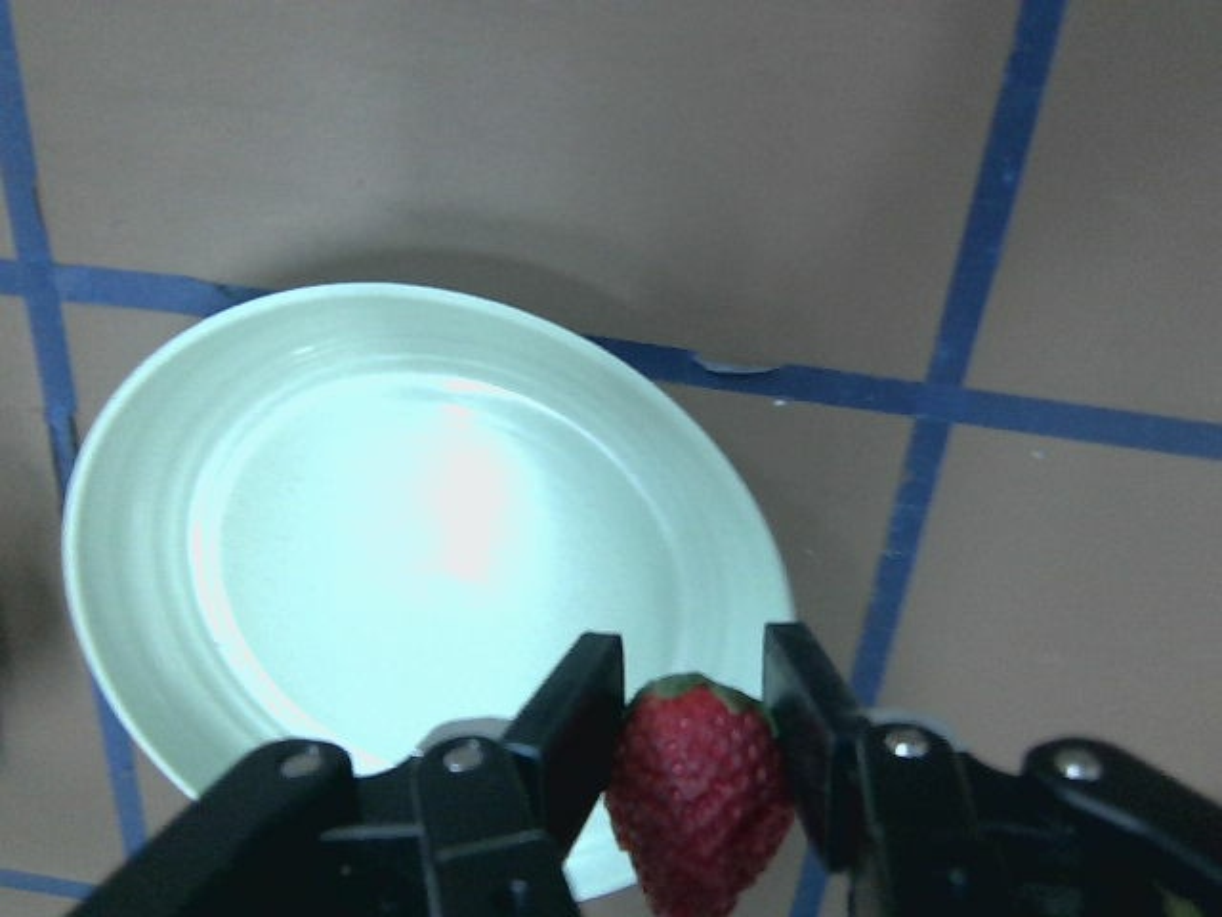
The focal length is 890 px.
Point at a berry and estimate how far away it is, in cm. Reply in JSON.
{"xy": [697, 793], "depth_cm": 13.3}
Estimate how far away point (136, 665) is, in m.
0.257
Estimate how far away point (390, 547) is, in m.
0.253
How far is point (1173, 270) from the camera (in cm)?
21.3
